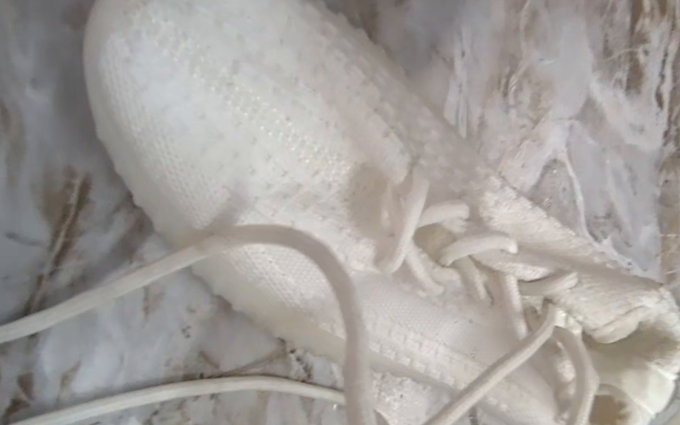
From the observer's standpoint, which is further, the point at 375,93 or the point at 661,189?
the point at 661,189

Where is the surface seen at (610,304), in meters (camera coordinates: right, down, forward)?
(0.087, 0.027, 0.146)

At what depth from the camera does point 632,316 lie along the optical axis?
0.146 m

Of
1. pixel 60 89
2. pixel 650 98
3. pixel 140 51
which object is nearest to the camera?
pixel 140 51

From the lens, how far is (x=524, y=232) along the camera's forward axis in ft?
0.516

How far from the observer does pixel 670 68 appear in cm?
23.1

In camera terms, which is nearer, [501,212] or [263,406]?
[501,212]

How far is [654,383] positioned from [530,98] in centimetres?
12.0

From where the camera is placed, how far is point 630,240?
0.753 ft

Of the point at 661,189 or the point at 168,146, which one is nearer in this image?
the point at 168,146

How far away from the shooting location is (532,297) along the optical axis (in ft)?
0.483

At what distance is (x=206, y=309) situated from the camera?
18.3cm

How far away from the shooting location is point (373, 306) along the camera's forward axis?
155 millimetres

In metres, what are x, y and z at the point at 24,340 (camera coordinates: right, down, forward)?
(-0.097, 0.039, 0.171)

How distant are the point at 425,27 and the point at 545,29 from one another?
0.055 m

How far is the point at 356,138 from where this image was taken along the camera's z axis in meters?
0.154

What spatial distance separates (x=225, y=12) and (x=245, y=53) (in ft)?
0.033

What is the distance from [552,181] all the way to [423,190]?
0.096 m

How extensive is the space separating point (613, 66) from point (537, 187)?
6.3 cm

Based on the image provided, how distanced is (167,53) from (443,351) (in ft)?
0.360

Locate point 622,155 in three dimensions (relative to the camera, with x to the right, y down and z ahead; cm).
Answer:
(13.4, -2.6, 22.6)

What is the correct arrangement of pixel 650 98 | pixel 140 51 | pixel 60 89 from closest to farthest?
pixel 140 51, pixel 60 89, pixel 650 98

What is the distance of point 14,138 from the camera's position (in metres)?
0.170
